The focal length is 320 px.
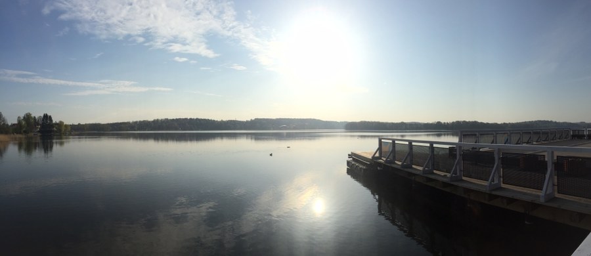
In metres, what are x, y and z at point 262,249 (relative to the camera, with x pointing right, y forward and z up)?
(-0.96, 9.48, -3.58)

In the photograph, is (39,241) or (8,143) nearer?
(39,241)

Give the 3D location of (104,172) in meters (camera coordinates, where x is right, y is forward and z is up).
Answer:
(-14.37, 24.11, -3.38)

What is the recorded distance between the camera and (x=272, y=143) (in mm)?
64250

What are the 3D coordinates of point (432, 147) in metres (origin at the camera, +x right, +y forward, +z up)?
(5.39, 12.66, -0.76)

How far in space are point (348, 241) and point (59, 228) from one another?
32.7ft

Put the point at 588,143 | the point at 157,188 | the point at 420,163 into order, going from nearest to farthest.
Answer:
1. the point at 420,163
2. the point at 157,188
3. the point at 588,143

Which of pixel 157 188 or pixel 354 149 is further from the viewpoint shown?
pixel 354 149

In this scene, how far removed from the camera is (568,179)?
765 cm

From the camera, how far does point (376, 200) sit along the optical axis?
613 inches

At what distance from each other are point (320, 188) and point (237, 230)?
8620 millimetres

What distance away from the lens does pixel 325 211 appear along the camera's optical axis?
13.6 meters

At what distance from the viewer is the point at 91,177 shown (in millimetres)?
22078

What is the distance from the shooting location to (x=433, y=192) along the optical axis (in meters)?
14.0

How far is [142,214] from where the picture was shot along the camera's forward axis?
1291 centimetres

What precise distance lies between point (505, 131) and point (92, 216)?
22.7 m

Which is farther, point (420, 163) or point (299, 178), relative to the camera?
point (299, 178)

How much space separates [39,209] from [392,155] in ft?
53.5

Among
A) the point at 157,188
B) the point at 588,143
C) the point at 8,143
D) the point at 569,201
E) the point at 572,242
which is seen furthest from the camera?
the point at 8,143

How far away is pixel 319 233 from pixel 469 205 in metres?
5.08

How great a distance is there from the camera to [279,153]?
42125 millimetres

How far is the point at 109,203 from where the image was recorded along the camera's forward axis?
14898mm

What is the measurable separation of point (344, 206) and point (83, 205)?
38.6 feet
